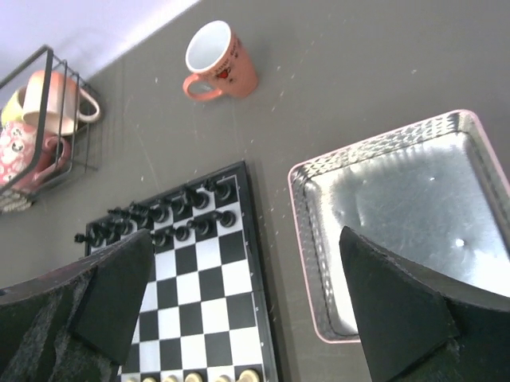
What distance is the board located at (202, 324) from the robot's fingertips?
Answer: Something like 10.1 inches.
